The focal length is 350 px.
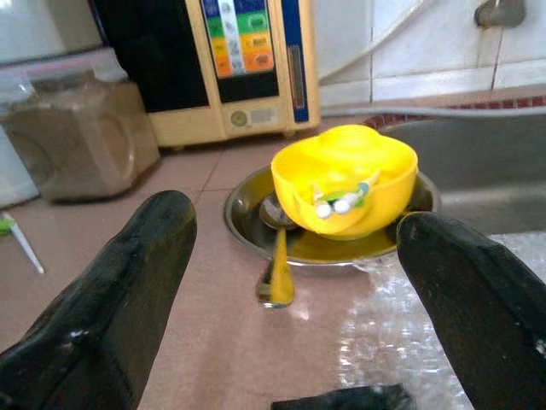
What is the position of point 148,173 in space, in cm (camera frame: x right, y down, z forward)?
(-15.8, -3.7, 42.7)

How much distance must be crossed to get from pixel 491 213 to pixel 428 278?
1.759 feet

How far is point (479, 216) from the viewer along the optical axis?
53.0 centimetres

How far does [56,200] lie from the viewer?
385mm

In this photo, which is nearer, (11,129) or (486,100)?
(11,129)

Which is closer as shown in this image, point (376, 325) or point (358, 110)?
point (376, 325)

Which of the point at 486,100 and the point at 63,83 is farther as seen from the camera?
the point at 486,100

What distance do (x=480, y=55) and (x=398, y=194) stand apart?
0.45 m

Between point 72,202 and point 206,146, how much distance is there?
0.598 feet

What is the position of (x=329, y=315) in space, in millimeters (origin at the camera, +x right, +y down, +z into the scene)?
(31, 63, 193)

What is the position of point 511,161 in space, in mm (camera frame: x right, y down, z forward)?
(361, -64, 521)

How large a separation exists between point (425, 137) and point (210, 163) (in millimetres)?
320

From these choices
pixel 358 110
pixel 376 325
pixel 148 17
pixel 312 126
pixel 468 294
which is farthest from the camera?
pixel 358 110

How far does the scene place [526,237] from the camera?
0.19 meters

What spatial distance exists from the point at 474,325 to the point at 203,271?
8.37 inches

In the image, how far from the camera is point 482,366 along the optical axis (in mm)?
69

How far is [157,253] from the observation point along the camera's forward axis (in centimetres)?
7.6

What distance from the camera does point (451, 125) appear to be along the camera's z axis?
501 mm

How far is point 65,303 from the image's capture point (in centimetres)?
6.0

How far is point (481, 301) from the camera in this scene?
2.65 inches

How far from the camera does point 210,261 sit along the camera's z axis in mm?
265

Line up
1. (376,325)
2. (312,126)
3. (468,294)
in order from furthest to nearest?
(312,126) > (376,325) > (468,294)
